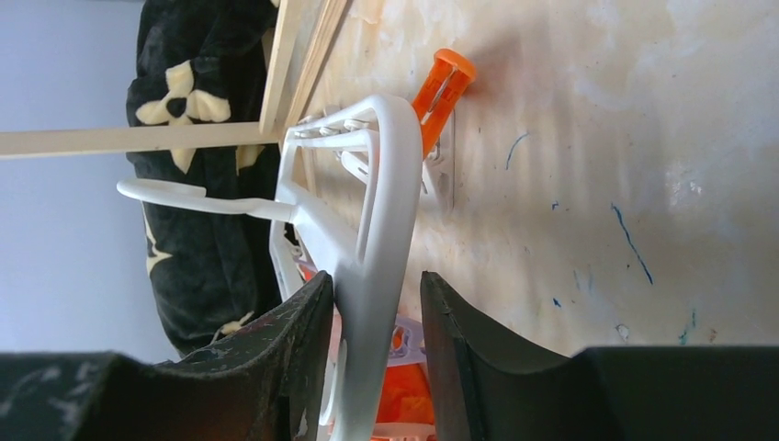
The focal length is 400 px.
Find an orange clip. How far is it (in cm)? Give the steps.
Location: (442, 87)
Opposite edges: (418, 92), (451, 111)
Size in pixels = sqrt((451 - 418)^2 + (111 - 92)^2) = 38 px
True size ≈ 1.5 cm
Depth = focal length * true size / size in pixels = 400 * 1.5 / 38 = 15.8 cm
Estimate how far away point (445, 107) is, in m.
0.16
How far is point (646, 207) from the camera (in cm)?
10.7
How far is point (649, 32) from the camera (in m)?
0.10
